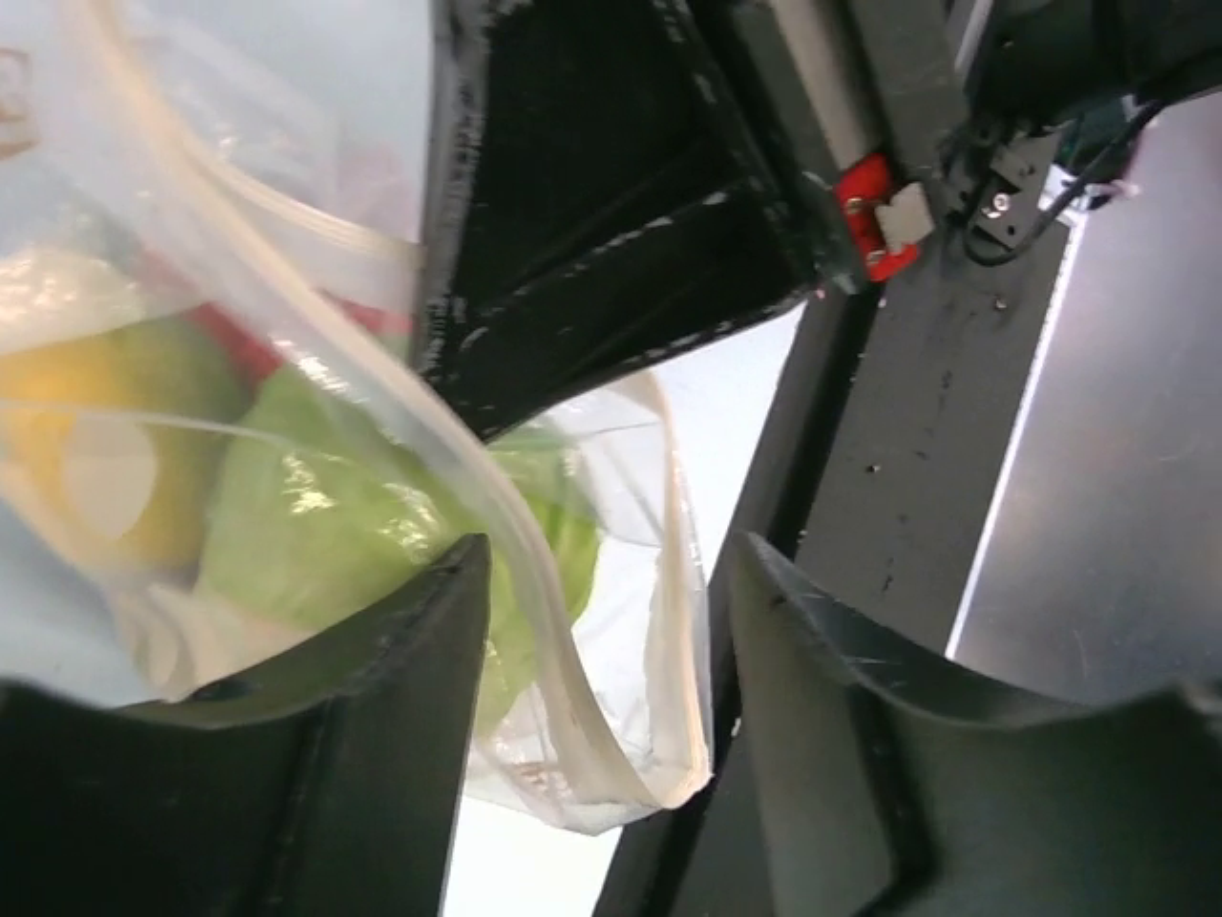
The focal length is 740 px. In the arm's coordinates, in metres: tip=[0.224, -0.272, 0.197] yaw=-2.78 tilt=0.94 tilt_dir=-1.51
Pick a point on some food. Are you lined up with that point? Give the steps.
Food: at (329, 514)
Where the gripper would land, going straight down: (459, 500)
Error right in the image ≈ -0.052 m
Error up in the image ≈ 0.006 m
Image right, in the arm's axes = (cos(yaw), sin(yaw)) = (cos(-2.78), sin(-2.78)) = (-0.935, -0.354)
Image up, in the arm's axes = (-sin(yaw), cos(yaw)) = (0.354, -0.935)
Move = error right × image right + error up × image up = -0.052 × (-0.935, -0.354) + 0.006 × (0.354, -0.935) = (0.051, 0.013) m
Goal = tip + move = (0.224, -0.272) + (0.051, 0.013) = (0.275, -0.259) m
Distance to move = √(0.051² + 0.013²) = 0.053 m
Lined up (within 0.02 m)? 0.053 ≥ 0.02, so no
